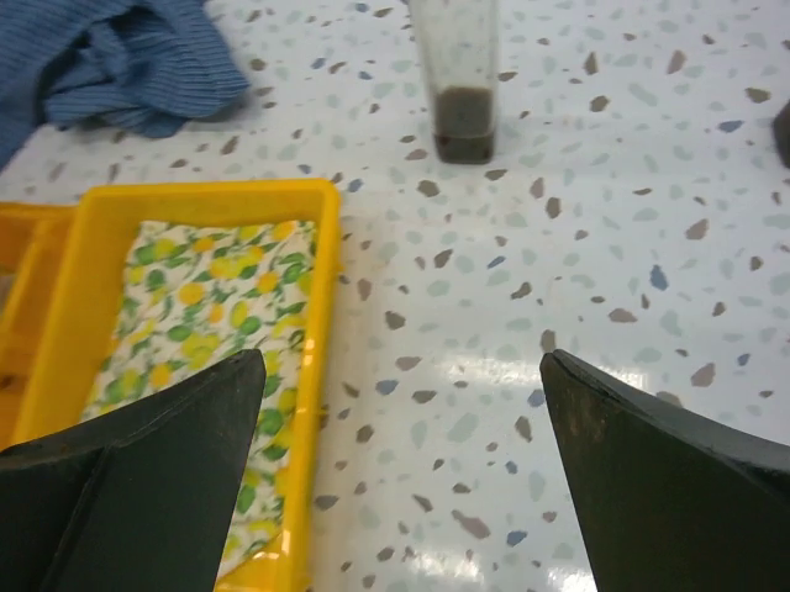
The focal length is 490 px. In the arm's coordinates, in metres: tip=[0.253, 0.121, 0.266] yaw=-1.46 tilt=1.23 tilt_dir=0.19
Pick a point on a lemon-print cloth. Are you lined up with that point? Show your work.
Lemon-print cloth: at (210, 292)
Spot straight below the gripper: (468, 431)
Offset right in the picture ≈ -0.221 m
Offset up in the picture ≈ 0.120 m
Picture right, in the arm's axes = (cos(yaw), sin(yaw)) = (cos(-1.46), sin(-1.46)) = (0.111, -0.994)
Picture up, in the arm's axes = (-sin(yaw), cos(yaw)) = (0.994, 0.111)
Move = offset right × picture right + offset up × picture up = -0.221 × (0.111, -0.994) + 0.120 × (0.994, 0.111) = (0.095, 0.233) m
New position = tip + move = (0.253, 0.121) + (0.095, 0.233) = (0.348, 0.354) m
Distance to move = √(0.095² + 0.233²) = 0.252 m
Lined up (within 0.02 m)? 0.252 ≥ 0.02, so no
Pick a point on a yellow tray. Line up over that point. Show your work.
Yellow tray: at (111, 212)
Spot straight below the gripper: (468, 431)
Offset right in the picture ≈ -0.320 m
Offset up in the picture ≈ 0.199 m
Picture right, in the arm's axes = (cos(yaw), sin(yaw)) = (cos(-1.46), sin(-1.46)) = (0.111, -0.994)
Picture up, in the arm's axes = (-sin(yaw), cos(yaw)) = (0.994, 0.111)
Move = offset right × picture right + offset up × picture up = -0.320 × (0.111, -0.994) + 0.199 × (0.994, 0.111) = (0.162, 0.340) m
New position = tip + move = (0.253, 0.121) + (0.162, 0.340) = (0.415, 0.461) m
Distance to move = √(0.162² + 0.340²) = 0.377 m
Lined up before the move (within 0.02 m)? 0.377 ≥ 0.02, so no
